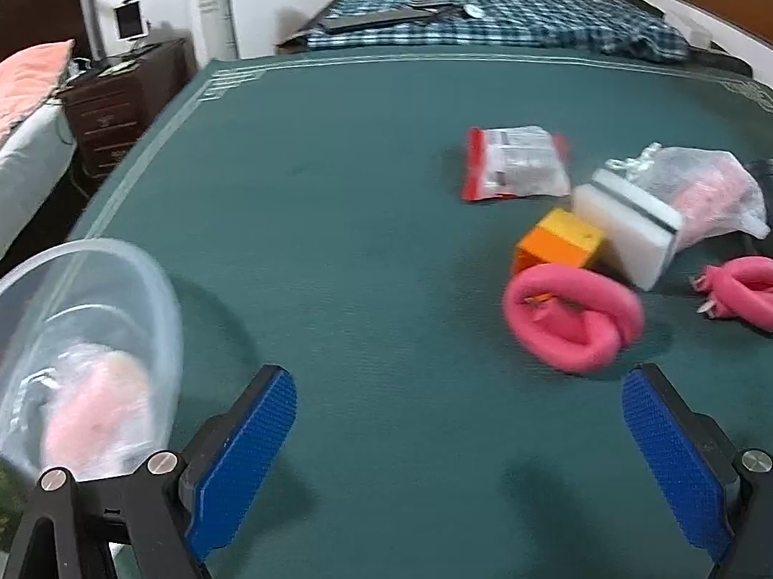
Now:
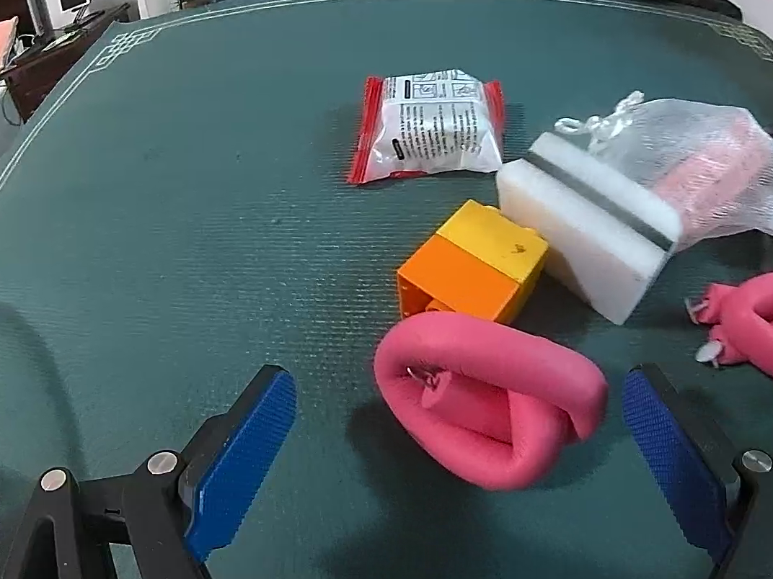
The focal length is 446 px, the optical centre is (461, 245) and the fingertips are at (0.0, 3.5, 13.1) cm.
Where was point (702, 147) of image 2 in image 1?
[699, 178]
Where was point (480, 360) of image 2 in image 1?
[574, 285]
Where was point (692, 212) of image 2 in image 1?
[692, 219]
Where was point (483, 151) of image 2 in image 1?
[557, 182]
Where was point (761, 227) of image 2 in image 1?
[740, 227]
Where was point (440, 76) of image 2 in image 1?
[525, 130]
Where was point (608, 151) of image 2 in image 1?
[639, 180]
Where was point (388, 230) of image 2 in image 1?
[499, 229]
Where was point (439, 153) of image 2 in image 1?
[528, 182]
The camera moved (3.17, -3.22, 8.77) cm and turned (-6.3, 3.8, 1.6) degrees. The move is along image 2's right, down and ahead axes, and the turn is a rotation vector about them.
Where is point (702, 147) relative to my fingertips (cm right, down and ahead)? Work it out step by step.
In image 1: (699, 178)
Lens distortion: too large to triangulate
Depth ≈ 14.4 cm
Right of the camera ≈ 8.9 cm
Down from the camera ≈ -3.6 cm
From the fingertips = (right, down, depth) − fingertips = (8.9, -3.6, 14.4) − (0.0, 3.5, 13.1) = (8.9, -7.1, 1.3) cm
Would closing now pinch that exact spot? no
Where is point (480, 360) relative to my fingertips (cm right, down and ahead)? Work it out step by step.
In image 1: (574, 285)
Lens distortion: small
Without the rotation = (574, 285) rotated by (6.3, -3.8, -1.6) degrees = (543, 233)
Parallax in y = 233 − 360 = -127 px
Pixels from centre = 233 − 245 = -12 px
Depth = (focal length × move down − pixels from centre × move ahead) / parallax = (446 × (-3.22) − (-12) × 8.77) / (-127) = (-1436.12 − (-105.24)) / (-127) = -1330.88 / (-127) = 10.5 cm
Right of the camera = (x − centre x) × depth / focal length = (480 − 461) × 10.5 / 446 = 0.4 cm
Down from the camera = (y − centre y) × depth / focal length = (360 − 245) × 10.5 / 446 = 2.7 cm
From the fingertips = (right, down, depth) − fingertips = (0.4, 2.7, 10.5) − (0.0, 3.5, 13.1) = (0.4, -0.8, -2.6) cm
Would closing now pinch that exact spot? maybe
